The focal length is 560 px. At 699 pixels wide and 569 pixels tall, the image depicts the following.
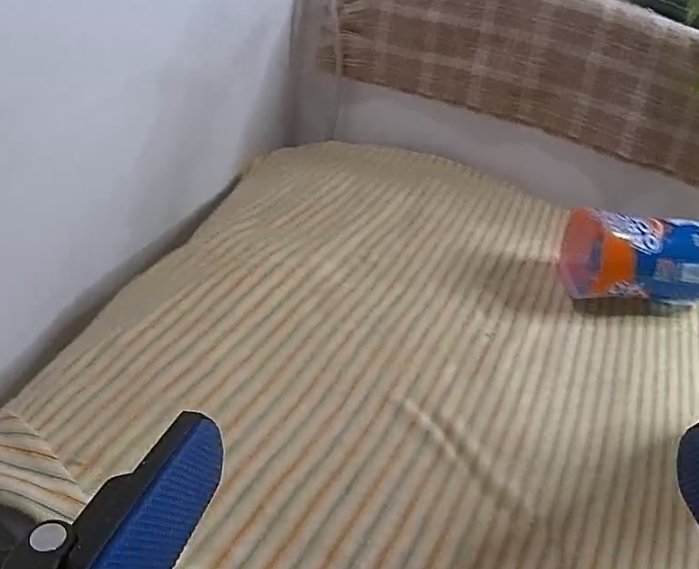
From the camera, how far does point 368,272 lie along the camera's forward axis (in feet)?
1.149

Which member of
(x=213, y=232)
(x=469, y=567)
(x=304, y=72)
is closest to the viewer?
(x=469, y=567)

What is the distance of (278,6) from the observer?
426 mm

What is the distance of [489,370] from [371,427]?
8.0 centimetres

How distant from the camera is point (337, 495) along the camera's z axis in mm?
224

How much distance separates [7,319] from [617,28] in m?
0.481

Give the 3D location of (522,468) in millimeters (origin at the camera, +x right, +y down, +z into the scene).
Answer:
(80, 89, 243)

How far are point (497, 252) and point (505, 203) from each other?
8.3 cm

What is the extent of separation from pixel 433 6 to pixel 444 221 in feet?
0.625

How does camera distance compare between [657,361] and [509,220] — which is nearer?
[657,361]

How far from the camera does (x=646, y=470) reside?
24.5 centimetres

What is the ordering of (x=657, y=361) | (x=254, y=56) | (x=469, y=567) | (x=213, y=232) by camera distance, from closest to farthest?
(x=469, y=567) < (x=657, y=361) < (x=213, y=232) < (x=254, y=56)

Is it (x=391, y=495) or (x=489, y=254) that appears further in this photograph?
(x=489, y=254)

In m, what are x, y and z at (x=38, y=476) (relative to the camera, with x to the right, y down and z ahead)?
(-0.138, 0.082, 0.202)

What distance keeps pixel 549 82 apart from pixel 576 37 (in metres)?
0.047

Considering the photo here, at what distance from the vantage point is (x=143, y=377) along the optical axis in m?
0.258

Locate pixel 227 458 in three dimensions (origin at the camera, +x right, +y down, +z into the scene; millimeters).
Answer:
(-55, 76, 231)

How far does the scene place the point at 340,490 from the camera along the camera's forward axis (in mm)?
226

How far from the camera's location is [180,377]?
0.262 m

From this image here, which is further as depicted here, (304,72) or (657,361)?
(304,72)

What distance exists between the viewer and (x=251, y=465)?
0.754 ft

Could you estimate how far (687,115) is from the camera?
0.384 metres

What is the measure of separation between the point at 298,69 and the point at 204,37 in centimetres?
15.4
